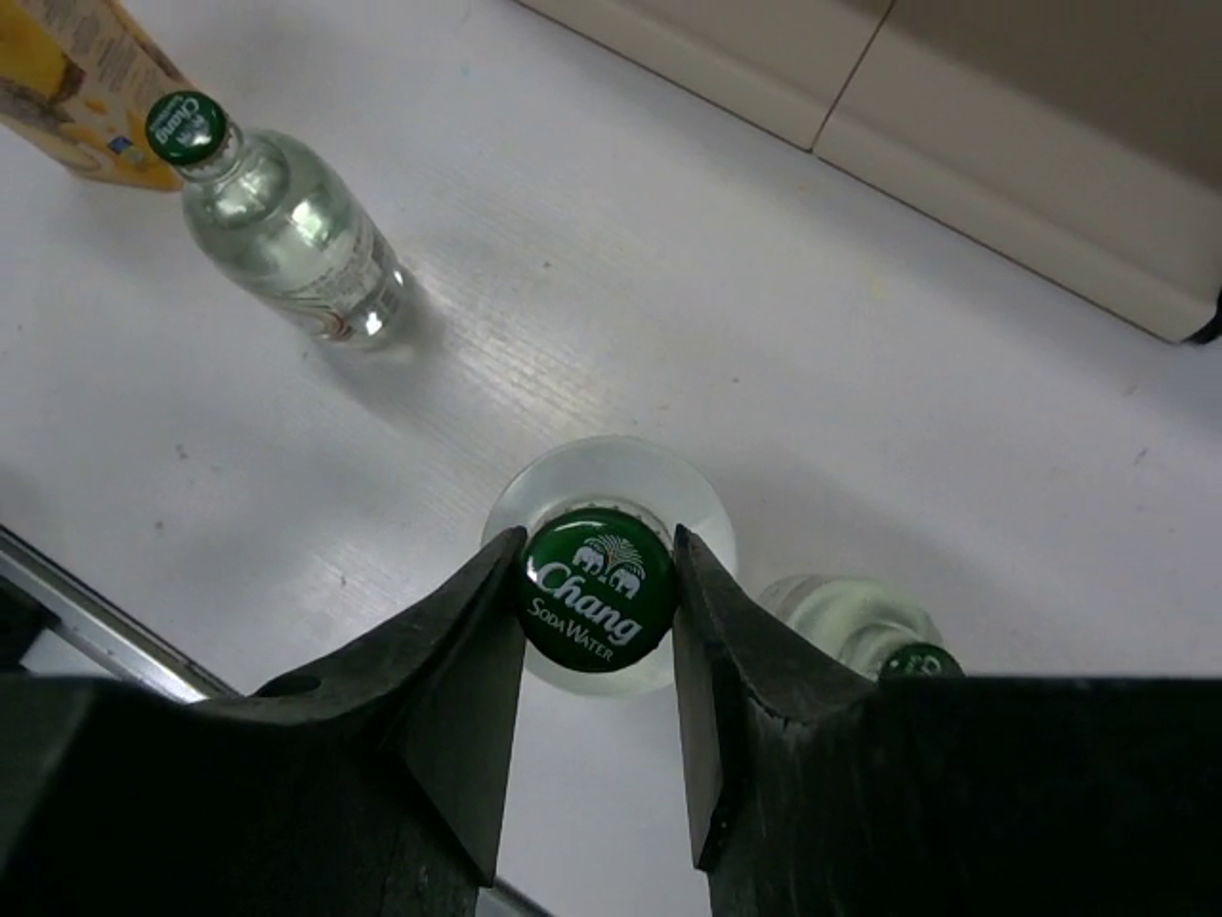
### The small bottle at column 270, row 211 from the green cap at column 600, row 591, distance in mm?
248

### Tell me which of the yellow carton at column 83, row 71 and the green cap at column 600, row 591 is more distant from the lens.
yellow carton

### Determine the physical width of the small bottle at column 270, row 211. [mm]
60

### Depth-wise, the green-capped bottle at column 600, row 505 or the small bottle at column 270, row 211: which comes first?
green-capped bottle

